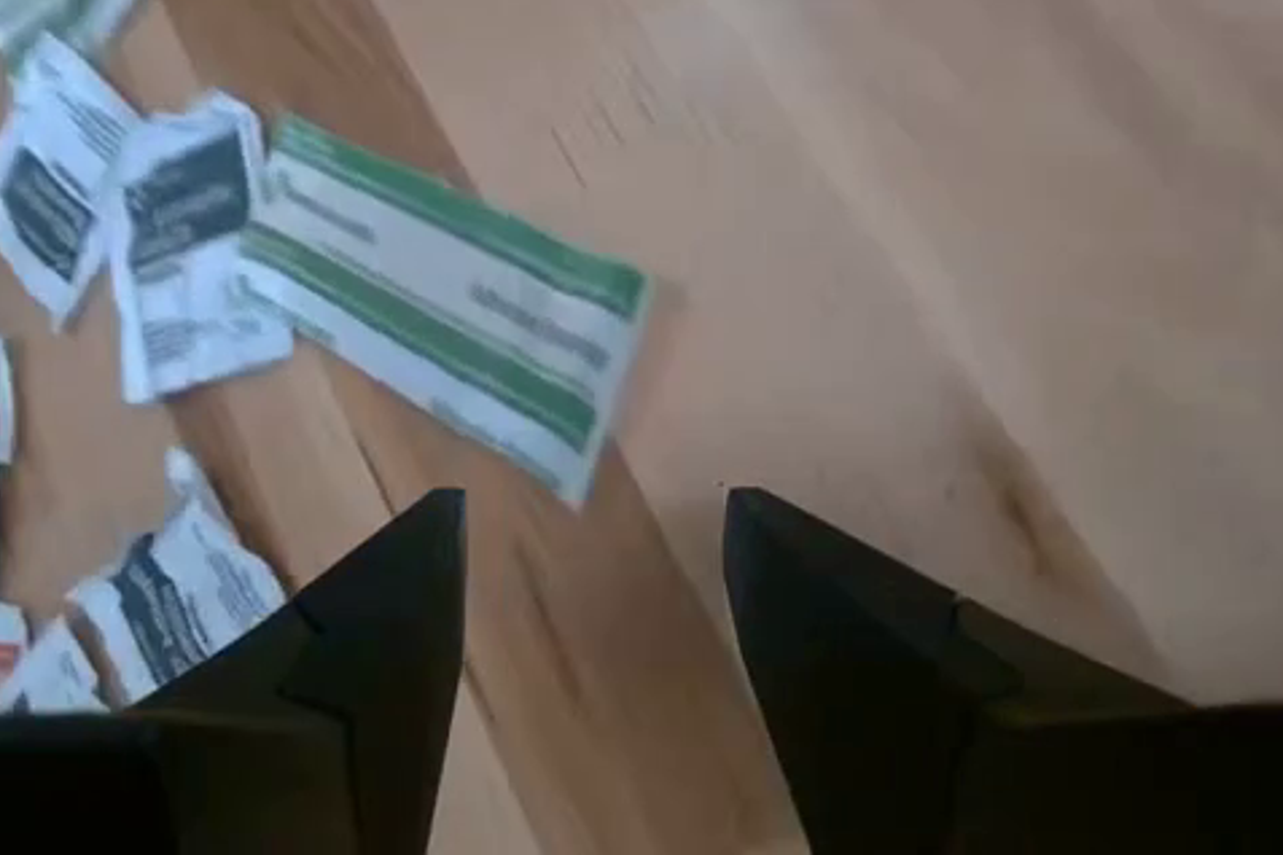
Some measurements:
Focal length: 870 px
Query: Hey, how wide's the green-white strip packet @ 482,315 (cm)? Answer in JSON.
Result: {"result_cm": 3.4}
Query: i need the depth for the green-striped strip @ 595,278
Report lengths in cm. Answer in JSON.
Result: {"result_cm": 12.7}
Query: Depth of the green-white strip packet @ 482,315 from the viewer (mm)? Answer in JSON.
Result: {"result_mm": 138}
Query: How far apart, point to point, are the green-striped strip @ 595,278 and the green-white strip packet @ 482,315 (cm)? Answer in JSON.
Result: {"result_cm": 2.1}
